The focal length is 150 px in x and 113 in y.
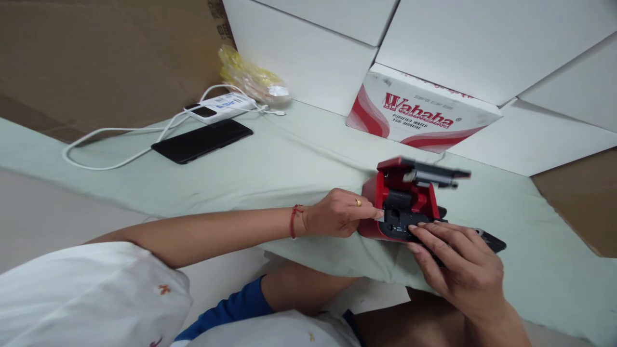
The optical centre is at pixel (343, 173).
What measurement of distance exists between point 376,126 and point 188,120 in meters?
0.465

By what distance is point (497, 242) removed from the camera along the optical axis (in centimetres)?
32.4

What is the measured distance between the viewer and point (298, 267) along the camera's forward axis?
0.312m

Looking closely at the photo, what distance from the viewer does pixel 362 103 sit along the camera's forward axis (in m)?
0.392

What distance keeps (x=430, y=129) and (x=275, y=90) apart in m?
0.425

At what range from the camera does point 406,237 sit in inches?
8.49

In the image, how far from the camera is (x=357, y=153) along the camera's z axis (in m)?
0.424

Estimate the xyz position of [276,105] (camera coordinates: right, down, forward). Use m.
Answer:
(-0.194, -0.259, 0.439)

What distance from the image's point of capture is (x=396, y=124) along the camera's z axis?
1.411 ft

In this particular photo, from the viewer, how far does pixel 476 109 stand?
345 millimetres

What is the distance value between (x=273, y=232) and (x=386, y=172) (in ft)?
0.732

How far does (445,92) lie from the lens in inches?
13.78

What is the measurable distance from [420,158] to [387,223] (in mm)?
354

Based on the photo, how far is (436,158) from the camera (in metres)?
0.497

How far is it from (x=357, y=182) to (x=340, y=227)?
0.557 feet

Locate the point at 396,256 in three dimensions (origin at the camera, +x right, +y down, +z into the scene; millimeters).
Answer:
(97, 200, 279)

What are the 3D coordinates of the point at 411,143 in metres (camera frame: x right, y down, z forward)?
(0.216, -0.129, 0.488)
